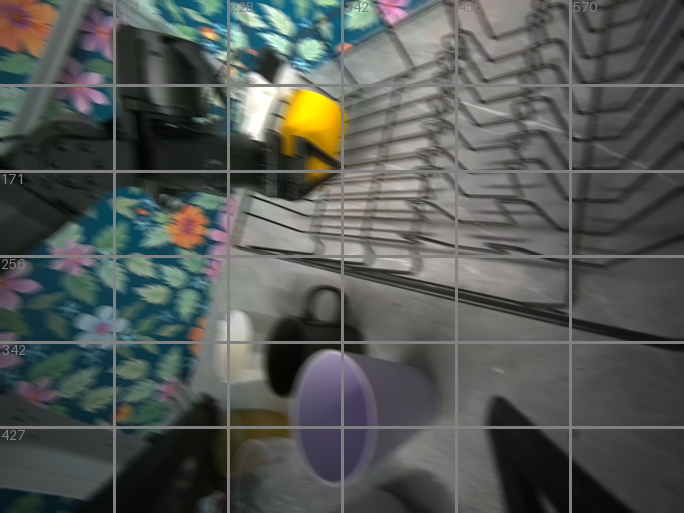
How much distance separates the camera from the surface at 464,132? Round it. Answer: Roughly 34 cm.
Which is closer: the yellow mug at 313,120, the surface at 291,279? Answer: The yellow mug at 313,120.
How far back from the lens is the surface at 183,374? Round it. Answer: Roughly 76 cm.
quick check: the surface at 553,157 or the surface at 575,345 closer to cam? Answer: The surface at 575,345.
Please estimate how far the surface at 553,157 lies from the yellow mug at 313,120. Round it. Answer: Roughly 26 cm.
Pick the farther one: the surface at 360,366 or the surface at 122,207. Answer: The surface at 122,207.
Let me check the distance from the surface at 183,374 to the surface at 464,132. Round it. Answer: Roughly 82 cm.
